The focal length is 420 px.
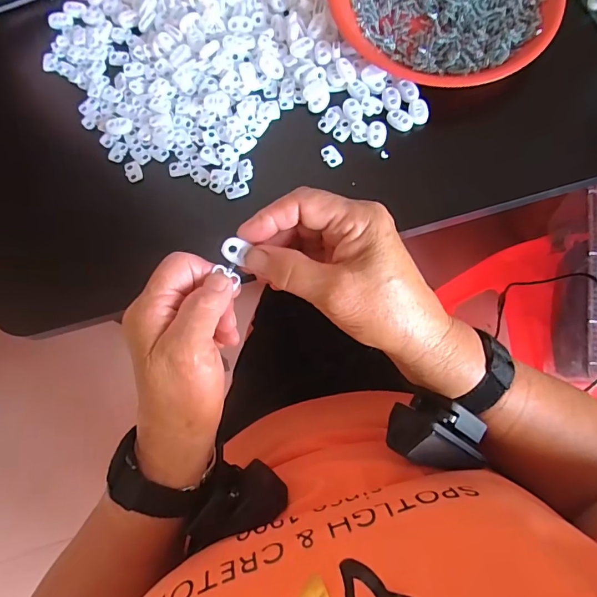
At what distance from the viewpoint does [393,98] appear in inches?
14.04

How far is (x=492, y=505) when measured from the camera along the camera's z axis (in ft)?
0.684

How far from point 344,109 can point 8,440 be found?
3.955 ft

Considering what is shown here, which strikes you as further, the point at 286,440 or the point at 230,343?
the point at 286,440

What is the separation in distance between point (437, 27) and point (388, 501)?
0.381m

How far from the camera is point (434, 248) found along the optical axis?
3.710 feet

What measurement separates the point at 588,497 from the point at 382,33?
39.3cm

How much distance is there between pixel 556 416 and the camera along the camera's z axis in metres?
0.273

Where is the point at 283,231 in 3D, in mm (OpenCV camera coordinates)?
(-9, -42, 260)

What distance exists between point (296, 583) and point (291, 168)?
28.2 cm

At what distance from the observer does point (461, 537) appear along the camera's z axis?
193mm

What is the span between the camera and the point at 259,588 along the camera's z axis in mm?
192

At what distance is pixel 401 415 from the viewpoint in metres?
0.262

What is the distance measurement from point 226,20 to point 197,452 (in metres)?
0.364

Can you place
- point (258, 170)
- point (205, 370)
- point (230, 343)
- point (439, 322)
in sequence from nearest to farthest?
point (205, 370), point (439, 322), point (230, 343), point (258, 170)

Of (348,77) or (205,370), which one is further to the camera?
(348,77)

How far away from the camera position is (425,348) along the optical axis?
0.800 feet

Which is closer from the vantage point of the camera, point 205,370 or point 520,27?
point 205,370

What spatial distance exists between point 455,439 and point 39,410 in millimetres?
1205

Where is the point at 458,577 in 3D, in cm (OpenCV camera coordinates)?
(6.8, 11.8, 17.8)

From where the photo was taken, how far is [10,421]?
109.0 cm

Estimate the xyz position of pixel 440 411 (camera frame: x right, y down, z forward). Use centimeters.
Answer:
(8.5, 6.8, 25.3)

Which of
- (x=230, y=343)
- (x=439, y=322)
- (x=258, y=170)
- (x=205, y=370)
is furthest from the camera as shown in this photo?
(x=258, y=170)
